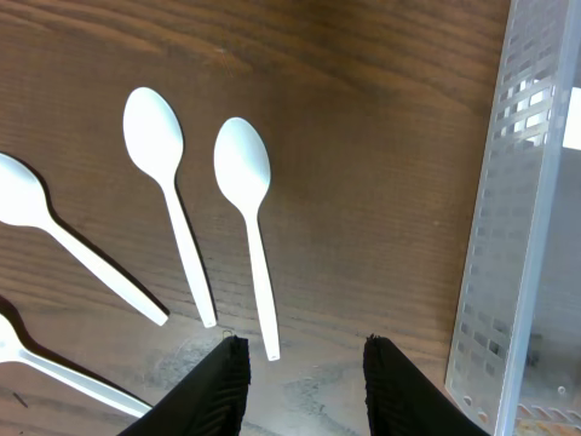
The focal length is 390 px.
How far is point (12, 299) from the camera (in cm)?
26.2
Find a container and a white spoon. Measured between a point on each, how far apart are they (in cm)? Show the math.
Container: pixel (567, 367), depth ≈ 29.4 cm
White spoon: pixel (151, 127), depth ≈ 26.8 cm
Difference in the image plane ≈ 34.9 cm
Depth difference = 29.4 - 26.8 = 2.6 cm
Distance = √(difference in the image plane² + depth difference²) = √(34.9² + 2.6²) = 35.0 cm
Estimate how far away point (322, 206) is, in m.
0.280
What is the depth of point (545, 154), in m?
0.202
